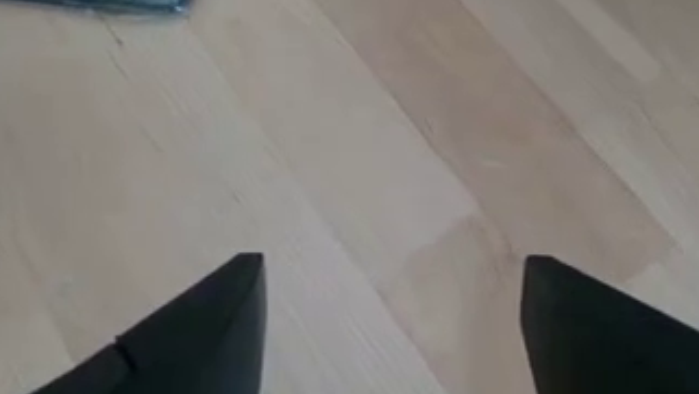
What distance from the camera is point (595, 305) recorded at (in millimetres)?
88

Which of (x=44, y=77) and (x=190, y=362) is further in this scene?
(x=44, y=77)

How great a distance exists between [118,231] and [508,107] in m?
0.146

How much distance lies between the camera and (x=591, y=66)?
0.268 m

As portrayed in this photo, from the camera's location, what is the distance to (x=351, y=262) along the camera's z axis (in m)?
0.237

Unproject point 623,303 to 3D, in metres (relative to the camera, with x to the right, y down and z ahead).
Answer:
(0.034, 0.013, 0.090)

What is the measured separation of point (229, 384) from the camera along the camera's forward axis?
0.084 meters

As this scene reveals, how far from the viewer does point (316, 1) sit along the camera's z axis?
279 mm

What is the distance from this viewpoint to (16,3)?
27.7 centimetres

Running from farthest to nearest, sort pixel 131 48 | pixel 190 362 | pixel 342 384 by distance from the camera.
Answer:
1. pixel 131 48
2. pixel 342 384
3. pixel 190 362

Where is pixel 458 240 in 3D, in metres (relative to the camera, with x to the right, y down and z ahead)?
(0.037, 0.014, 0.241)

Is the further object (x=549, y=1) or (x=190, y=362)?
(x=549, y=1)

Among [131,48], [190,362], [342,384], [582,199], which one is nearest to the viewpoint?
[190,362]

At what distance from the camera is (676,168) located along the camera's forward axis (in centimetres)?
25.2

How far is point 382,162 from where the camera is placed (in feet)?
0.826

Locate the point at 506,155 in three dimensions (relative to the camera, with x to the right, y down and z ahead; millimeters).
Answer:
(56, -15, 253)

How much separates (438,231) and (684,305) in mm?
83

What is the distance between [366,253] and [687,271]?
106 millimetres

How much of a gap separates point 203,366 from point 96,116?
0.207m

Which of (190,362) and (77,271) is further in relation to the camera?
(77,271)

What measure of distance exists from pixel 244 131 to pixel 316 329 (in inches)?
3.02

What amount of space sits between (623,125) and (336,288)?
4.76 inches

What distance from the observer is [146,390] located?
6.5 centimetres
